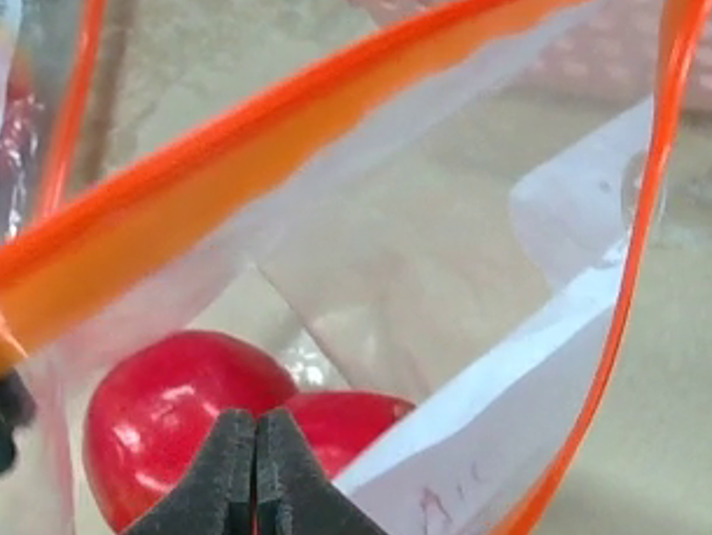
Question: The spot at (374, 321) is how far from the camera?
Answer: 33.9 centimeters.

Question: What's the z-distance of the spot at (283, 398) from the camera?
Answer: 27.9 centimeters.

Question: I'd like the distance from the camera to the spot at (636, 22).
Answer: 28.5 centimeters.

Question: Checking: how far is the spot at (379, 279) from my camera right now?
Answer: 34.6 centimeters.

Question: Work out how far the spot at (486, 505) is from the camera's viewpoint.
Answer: 18.2 centimeters.

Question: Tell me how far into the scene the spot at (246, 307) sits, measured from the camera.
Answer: 36.5 centimeters.

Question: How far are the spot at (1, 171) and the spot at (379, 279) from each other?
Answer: 19.2 centimeters.

